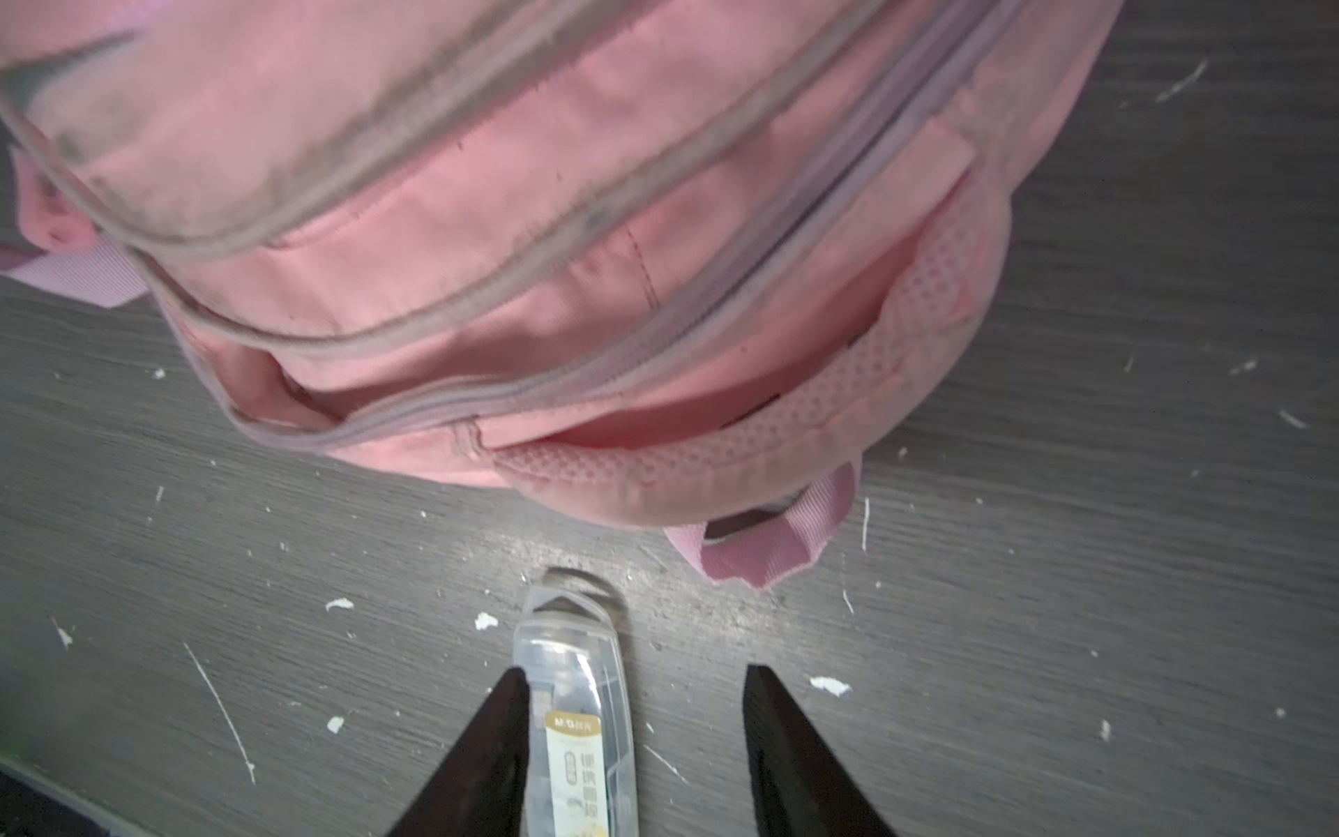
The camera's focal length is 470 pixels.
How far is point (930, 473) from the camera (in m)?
0.147
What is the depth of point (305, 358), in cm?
13.3
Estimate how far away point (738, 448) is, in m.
0.104
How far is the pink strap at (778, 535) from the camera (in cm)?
15.1
